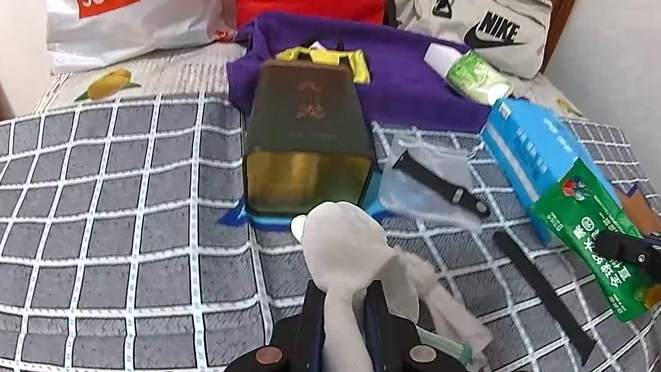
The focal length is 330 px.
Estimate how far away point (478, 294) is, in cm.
21.3
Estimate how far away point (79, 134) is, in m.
0.227
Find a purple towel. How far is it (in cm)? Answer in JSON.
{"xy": [392, 72], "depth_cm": 40.6}
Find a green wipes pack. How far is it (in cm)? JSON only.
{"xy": [476, 78], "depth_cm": 36.2}
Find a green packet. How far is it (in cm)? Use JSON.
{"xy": [592, 231], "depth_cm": 18.6}
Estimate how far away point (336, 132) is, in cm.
20.5
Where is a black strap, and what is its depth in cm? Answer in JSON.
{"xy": [428, 180], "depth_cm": 28.0}
